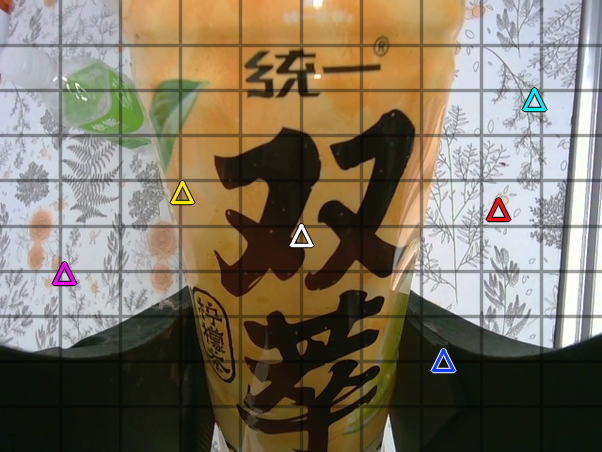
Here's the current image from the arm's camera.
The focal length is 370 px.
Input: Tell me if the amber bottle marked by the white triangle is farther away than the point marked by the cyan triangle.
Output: No.
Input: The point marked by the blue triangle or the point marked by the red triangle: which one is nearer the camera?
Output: The point marked by the blue triangle.
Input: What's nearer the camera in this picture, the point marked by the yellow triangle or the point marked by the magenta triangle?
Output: The point marked by the yellow triangle.
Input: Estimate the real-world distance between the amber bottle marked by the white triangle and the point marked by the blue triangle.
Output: 4.0cm.
